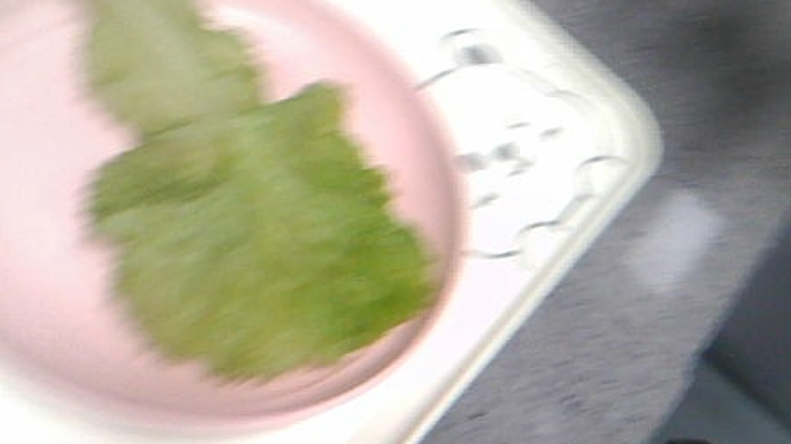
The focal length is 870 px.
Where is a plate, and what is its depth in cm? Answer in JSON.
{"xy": [4, 345], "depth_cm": 27.5}
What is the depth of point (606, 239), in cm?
40.7
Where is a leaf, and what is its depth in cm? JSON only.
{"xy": [253, 202], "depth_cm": 31.5}
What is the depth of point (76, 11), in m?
0.31
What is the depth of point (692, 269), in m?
0.42
